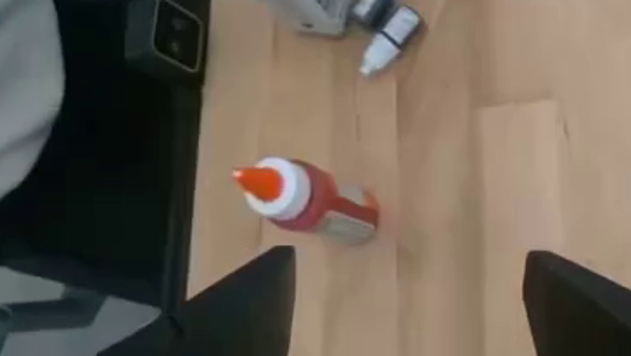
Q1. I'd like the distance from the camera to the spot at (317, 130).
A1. 36.6cm

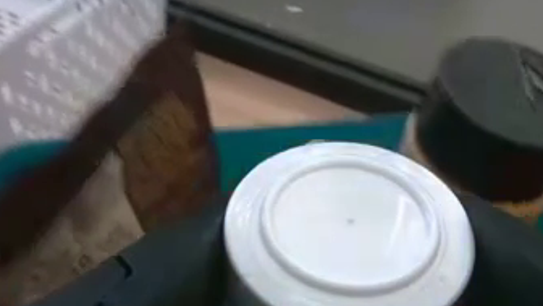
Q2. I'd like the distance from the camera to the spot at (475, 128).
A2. 13.1cm

